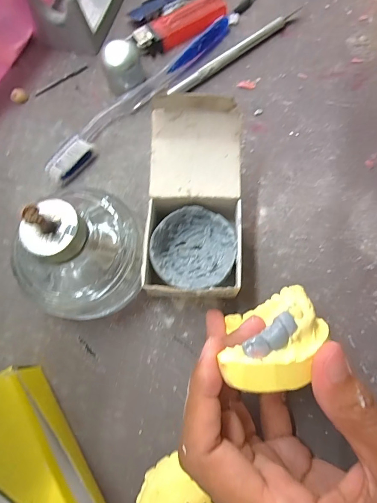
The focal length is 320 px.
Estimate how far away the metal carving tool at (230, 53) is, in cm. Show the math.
Edges: (169, 95), (302, 6)
True size parallel to the image plane ≈ 12.6 cm
Apparent size = √((302 − 169)² + (95 − 6)²) = 160 px
Distance from the camera = focal length × true size / apparent size = 320 × 12.6 / 160 = 25.2 cm
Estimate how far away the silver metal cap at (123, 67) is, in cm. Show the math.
Edges: (112, 40), (129, 90)
True size parallel to the image plane ≈ 4.0 cm
Apparent size = √((129 − 112)² + (90 − 40)²) = 53 px
Distance from the camera = focal length × true size / apparent size = 320 × 4.0 / 53 = 24.2 cm
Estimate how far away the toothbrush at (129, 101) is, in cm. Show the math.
Edges: (50, 179), (227, 16)
True size parallel to the image plane ≈ 18.5 cm
Apparent size = √((227 − 50)² + (179 − 16)²) = 241 px
Distance from the camera = focal length × true size / apparent size = 320 × 18.5 / 241 = 24.6 cm
